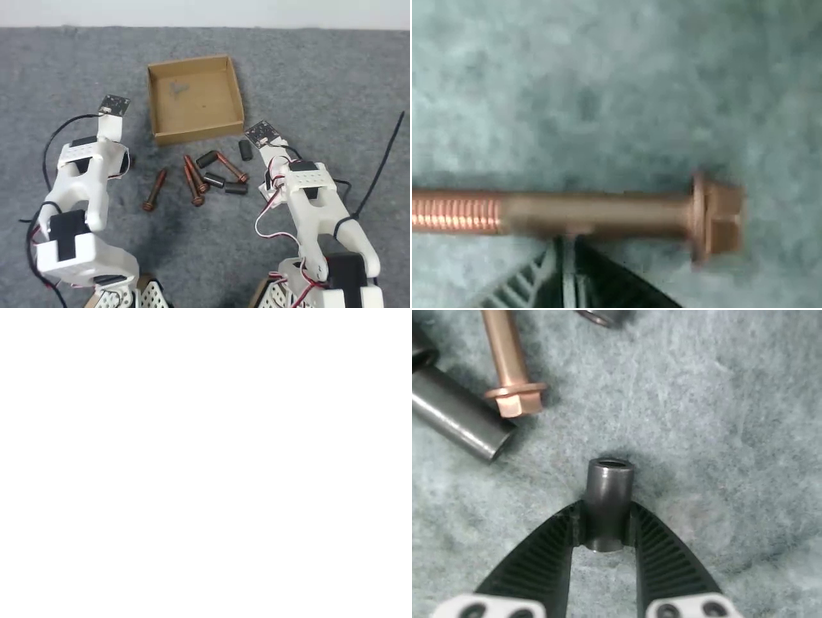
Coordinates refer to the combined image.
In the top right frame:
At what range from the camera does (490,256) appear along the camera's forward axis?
133 millimetres

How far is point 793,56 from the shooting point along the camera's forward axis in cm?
12.2

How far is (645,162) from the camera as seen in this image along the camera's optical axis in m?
0.127

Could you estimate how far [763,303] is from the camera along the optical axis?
5.13 inches

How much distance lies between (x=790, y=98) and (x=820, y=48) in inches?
0.47

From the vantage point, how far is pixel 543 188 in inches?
5.10

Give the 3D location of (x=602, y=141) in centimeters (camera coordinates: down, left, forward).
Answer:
(-0.3, 0.3, 12.7)

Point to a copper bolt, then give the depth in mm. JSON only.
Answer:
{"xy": [565, 211], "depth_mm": 124}

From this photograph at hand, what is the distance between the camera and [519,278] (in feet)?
0.363

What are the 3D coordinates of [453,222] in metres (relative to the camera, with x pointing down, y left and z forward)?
(0.016, 0.038, 0.125)

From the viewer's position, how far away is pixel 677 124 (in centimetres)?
12.5

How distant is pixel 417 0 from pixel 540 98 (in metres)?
0.034

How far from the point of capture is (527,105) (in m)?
0.127

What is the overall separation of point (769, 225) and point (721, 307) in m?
0.024

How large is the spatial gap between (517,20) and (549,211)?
0.043 meters
